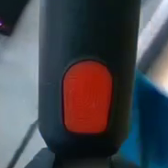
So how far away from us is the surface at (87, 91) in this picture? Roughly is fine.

8cm

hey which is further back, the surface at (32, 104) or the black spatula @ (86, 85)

The surface at (32, 104)

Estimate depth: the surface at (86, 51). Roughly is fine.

7cm

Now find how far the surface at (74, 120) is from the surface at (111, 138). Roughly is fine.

1cm

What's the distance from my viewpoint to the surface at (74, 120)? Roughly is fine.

8cm

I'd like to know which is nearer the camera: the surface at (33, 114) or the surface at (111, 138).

The surface at (111, 138)

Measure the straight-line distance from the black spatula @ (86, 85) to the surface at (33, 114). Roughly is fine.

218cm

